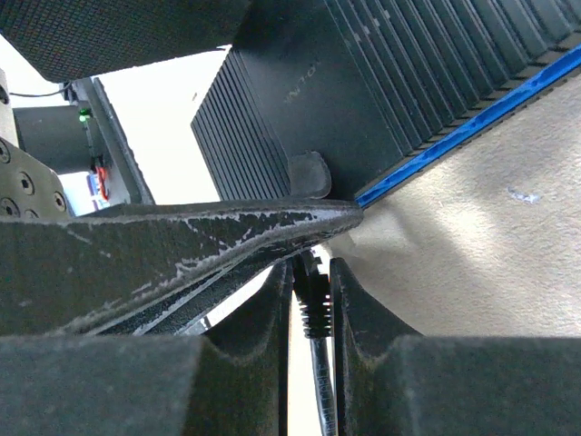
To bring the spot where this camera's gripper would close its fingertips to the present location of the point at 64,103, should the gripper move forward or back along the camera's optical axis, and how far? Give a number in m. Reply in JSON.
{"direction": "forward", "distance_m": 0.281}

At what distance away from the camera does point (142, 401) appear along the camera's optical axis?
31 millimetres

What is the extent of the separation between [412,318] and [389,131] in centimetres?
6.9

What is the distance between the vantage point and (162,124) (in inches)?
10.75

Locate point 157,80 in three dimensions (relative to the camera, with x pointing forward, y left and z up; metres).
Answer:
(0.260, 0.085, 0.088)

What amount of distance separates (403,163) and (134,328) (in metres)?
0.066

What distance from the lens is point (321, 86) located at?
10.3 centimetres

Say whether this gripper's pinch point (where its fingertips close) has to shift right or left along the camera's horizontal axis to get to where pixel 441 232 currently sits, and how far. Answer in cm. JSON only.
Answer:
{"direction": "right", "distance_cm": 3.5}

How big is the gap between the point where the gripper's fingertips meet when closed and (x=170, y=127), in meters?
0.167

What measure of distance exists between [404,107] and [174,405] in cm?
7.3

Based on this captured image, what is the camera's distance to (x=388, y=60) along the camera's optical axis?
8.4 centimetres

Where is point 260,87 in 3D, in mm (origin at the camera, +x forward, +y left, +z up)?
(124, 9, 41)

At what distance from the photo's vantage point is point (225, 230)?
0.076 m

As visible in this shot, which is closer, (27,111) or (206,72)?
(206,72)

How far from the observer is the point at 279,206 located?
0.292ft

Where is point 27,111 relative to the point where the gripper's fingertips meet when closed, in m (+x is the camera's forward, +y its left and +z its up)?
(0.205, 0.233, 0.120)

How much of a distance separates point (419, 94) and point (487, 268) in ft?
0.172

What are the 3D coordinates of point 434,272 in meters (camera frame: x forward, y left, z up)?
(0.117, -0.044, -0.017)

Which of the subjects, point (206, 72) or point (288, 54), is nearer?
point (288, 54)

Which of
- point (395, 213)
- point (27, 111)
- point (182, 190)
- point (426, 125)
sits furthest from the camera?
point (27, 111)

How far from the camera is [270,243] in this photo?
0.280ft

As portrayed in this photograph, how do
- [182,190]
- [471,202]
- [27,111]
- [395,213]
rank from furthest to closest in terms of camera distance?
[27,111] > [182,190] > [395,213] > [471,202]

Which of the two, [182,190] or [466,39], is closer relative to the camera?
[466,39]

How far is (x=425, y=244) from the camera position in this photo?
4.64 inches

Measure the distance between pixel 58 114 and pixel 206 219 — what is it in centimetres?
35.7

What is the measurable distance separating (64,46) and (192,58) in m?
0.107

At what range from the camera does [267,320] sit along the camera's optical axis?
8.6 cm
